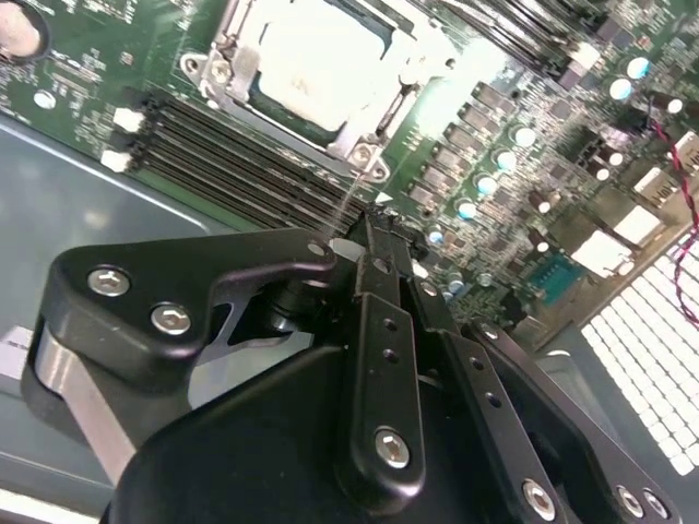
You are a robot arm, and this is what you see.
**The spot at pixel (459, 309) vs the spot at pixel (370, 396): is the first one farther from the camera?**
yes

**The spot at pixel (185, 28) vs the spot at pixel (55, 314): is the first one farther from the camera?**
yes

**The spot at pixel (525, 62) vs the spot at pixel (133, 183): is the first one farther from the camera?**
no

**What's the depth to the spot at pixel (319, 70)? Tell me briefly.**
Somewhere near 6.9 inches.

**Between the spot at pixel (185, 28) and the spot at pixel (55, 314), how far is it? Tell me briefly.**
Approximately 6.0 inches.

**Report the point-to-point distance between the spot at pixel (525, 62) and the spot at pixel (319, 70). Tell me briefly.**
That's roughly 3.4 inches.

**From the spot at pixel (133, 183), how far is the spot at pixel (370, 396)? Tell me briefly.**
The distance is about 7.2 inches.

